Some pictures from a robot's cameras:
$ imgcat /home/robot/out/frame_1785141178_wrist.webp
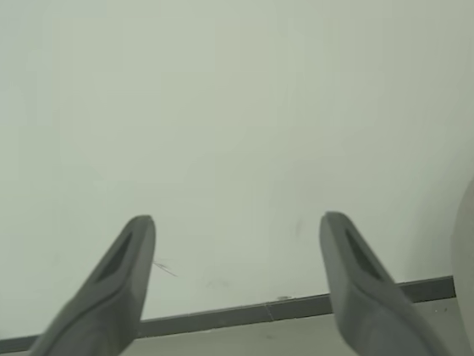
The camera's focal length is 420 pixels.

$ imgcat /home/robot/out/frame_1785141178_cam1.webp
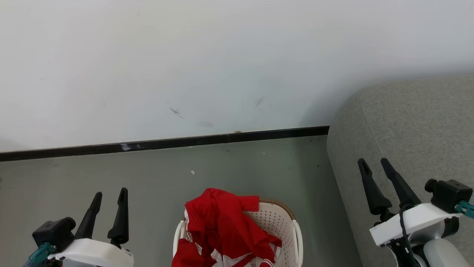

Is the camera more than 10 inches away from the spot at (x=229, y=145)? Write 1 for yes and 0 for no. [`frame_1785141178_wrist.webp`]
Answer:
1
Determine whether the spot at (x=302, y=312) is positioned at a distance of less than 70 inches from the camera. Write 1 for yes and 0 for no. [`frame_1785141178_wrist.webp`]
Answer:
1
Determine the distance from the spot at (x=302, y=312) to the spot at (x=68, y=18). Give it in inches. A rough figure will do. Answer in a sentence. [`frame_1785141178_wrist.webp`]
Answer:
My estimate is 23 inches.
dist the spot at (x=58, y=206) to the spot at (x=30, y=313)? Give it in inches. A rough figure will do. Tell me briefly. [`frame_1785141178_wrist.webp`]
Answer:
~13 inches
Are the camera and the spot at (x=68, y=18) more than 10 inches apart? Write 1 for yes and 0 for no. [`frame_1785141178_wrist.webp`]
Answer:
1
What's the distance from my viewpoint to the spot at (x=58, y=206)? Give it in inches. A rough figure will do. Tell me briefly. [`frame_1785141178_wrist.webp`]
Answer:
27 inches or so.
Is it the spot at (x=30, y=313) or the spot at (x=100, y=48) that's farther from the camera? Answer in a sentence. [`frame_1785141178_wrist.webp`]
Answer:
The spot at (x=30, y=313), it's more distant.
